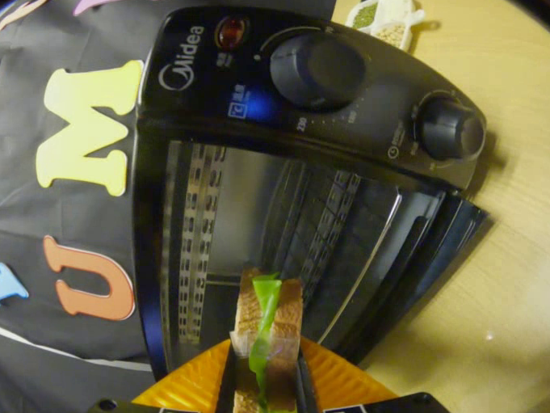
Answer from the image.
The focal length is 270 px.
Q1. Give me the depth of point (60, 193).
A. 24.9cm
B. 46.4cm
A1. B. 46.4cm

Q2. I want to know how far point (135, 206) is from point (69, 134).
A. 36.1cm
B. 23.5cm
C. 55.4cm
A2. C. 55.4cm

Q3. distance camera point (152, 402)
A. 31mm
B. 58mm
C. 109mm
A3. B. 58mm

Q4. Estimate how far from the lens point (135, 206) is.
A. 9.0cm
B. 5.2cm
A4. A. 9.0cm

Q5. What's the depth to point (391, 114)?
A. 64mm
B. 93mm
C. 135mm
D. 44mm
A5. B. 93mm

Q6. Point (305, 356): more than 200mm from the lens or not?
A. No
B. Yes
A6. A. No

